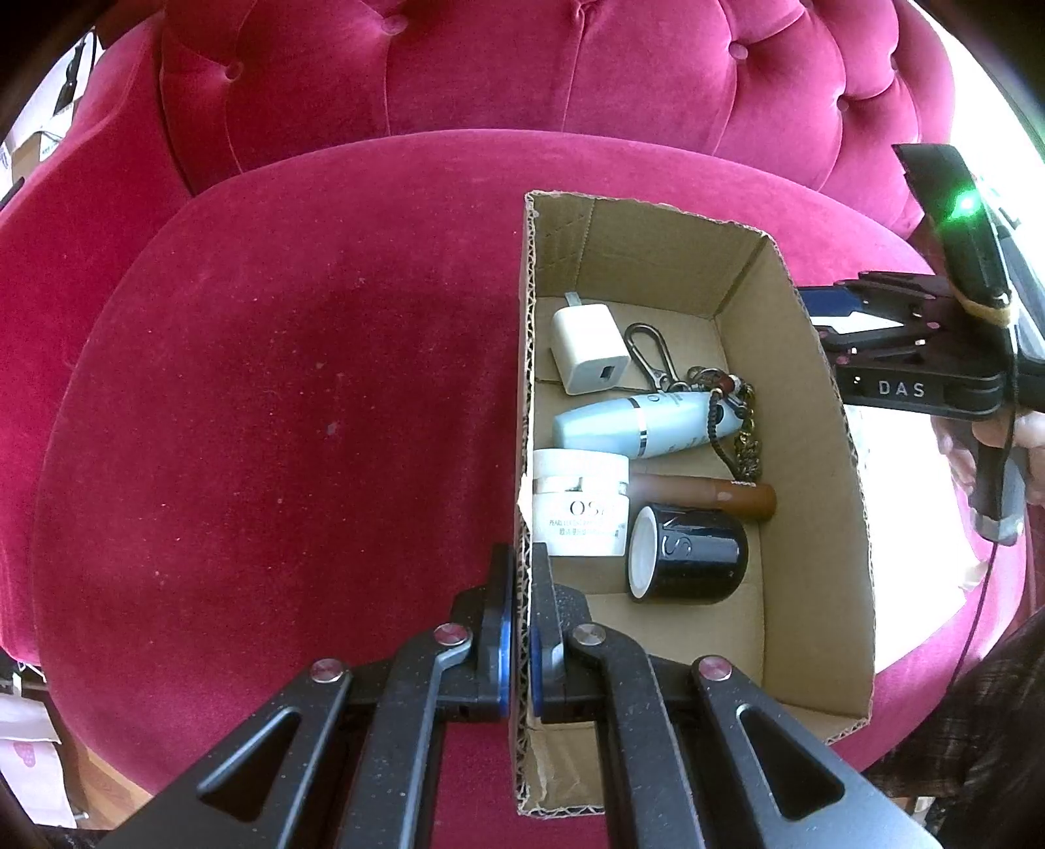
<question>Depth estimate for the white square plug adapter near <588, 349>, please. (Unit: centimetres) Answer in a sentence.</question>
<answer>The white square plug adapter near <588, 349> has a depth from the camera of 15.6 centimetres.</answer>
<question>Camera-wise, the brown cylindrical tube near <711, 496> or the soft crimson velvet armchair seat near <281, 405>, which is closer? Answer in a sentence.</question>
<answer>Checking the brown cylindrical tube near <711, 496> against the soft crimson velvet armchair seat near <281, 405>, the one with less depth is the brown cylindrical tube.</answer>
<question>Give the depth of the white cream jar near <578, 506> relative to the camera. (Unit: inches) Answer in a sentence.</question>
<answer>Looking through the camera, the white cream jar near <578, 506> is about 5.2 inches away.</answer>
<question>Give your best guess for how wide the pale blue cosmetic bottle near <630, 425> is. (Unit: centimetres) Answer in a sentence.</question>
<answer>For the pale blue cosmetic bottle near <630, 425>, the width is 2.6 centimetres.</answer>
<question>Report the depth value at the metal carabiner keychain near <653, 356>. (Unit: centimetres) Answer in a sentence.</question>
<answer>The camera is separated from the metal carabiner keychain near <653, 356> by 18.6 centimetres.</answer>
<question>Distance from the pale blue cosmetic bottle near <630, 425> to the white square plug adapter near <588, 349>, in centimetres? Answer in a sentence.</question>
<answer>The actual distance between the white square plug adapter near <588, 349> and the pale blue cosmetic bottle near <630, 425> is close to 3.5 centimetres.</answer>
